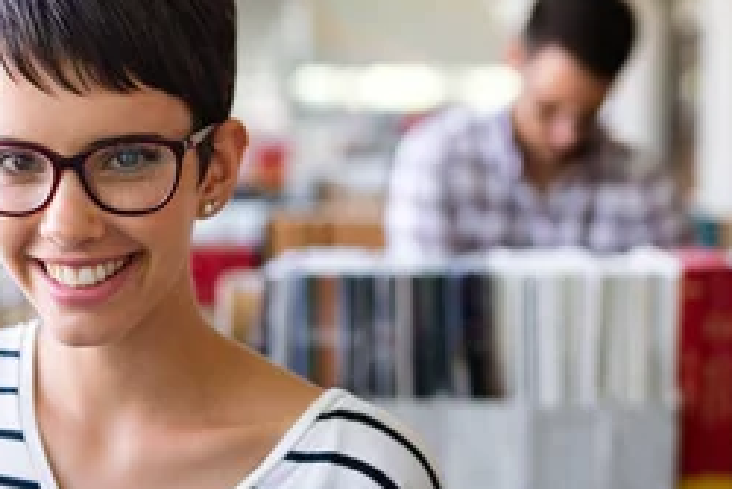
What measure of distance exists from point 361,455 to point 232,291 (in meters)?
1.76

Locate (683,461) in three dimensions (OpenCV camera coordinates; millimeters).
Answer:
(543, 372, 2760)

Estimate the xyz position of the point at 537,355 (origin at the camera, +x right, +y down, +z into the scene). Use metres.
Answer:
(0.29, 0.19, 2.70)

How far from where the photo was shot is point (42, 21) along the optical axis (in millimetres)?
1073

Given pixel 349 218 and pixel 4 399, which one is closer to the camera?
pixel 4 399

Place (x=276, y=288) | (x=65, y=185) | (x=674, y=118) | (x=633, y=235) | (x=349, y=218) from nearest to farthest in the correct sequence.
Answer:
(x=65, y=185) → (x=276, y=288) → (x=633, y=235) → (x=349, y=218) → (x=674, y=118)

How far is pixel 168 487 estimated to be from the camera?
116cm

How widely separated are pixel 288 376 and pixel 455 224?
2271mm

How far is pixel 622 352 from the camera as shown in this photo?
107 inches

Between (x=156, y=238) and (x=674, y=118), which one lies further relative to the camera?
(x=674, y=118)

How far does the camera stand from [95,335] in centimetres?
111

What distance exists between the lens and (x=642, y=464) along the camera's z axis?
8.93 feet

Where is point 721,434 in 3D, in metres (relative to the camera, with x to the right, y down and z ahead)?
(0.61, 0.33, 2.76)

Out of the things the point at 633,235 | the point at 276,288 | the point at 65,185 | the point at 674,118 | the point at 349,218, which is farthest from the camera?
the point at 674,118

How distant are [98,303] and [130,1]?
210mm

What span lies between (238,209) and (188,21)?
4606mm

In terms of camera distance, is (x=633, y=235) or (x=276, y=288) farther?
(x=633, y=235)

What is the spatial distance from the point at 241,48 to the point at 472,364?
1528mm

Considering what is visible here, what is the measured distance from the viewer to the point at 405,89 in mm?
25546

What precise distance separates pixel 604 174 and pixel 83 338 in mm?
2560

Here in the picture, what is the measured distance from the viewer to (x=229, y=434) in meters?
1.18

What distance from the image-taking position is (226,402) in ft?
3.96

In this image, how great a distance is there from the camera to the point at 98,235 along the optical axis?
108 cm
